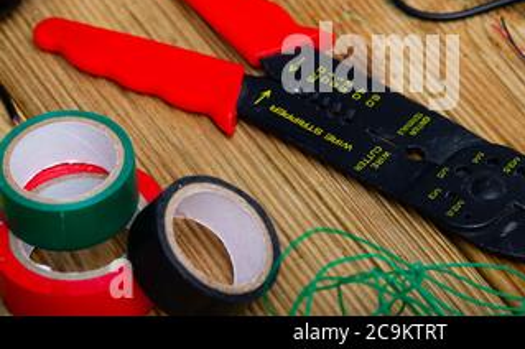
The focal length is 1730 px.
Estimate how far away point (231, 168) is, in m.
0.636
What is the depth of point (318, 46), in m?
0.668
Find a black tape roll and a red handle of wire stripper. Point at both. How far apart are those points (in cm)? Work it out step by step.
Black tape roll: pixel (176, 265), depth ≈ 56.4 cm
Red handle of wire stripper: pixel (148, 68), depth ≈ 65.0 cm
Difference in the image plane ≈ 6.8 cm
Depth difference = 65.0 − 56.4 = 8.6 cm
Total distance = √(difference in the image plane² + depth difference²) = √(6.8² + 8.6²) = 11.0 cm
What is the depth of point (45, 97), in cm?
65.0
